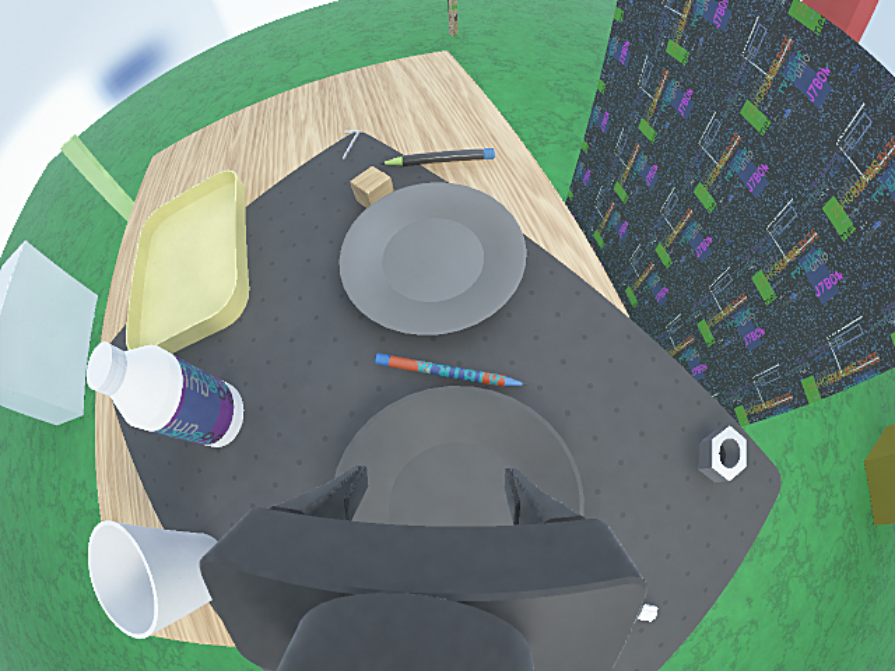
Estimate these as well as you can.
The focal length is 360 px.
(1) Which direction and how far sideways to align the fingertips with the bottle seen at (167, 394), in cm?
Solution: 17.0cm left
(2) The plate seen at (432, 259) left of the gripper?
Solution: Yes
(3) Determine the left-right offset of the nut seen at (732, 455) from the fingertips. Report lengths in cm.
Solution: 23.8cm right
